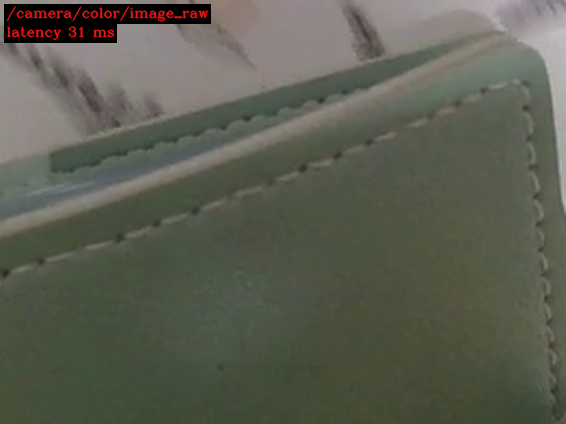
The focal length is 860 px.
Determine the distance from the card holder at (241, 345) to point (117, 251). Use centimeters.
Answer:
1.5 cm
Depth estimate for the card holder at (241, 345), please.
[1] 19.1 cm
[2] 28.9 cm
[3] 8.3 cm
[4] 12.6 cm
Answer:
[3]
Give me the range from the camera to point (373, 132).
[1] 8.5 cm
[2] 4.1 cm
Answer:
[1]
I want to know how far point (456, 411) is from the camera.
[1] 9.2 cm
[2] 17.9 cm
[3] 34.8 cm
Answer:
[1]
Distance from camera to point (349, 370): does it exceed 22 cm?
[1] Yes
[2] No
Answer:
[2]
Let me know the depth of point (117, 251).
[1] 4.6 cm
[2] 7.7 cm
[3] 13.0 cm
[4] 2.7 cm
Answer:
[2]
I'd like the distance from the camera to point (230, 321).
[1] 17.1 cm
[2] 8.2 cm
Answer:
[2]
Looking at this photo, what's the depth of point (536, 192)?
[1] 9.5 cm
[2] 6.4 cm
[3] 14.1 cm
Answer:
[1]
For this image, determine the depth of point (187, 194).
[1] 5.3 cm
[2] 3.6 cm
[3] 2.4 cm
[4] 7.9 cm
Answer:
[4]
